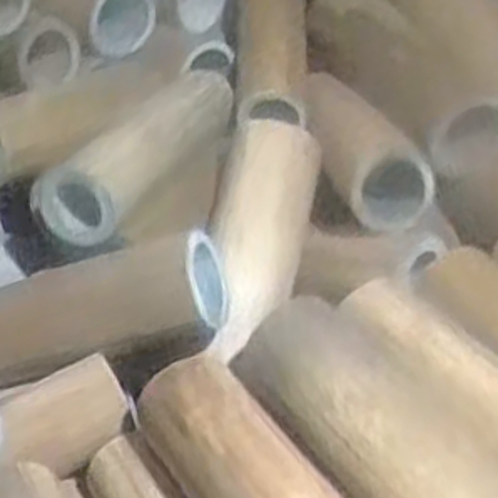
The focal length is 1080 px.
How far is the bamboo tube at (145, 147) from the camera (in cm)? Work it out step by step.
Edge pixels: (45, 227), (233, 92)
Real size ≈ 14.9 cm
Apparent size = sqrt((233 - 45)^2 + (227 - 92)^2) = 231 px
Distance = focal length * real size / apparent size = 1080 * 14.9 / 231 = 69.7 cm
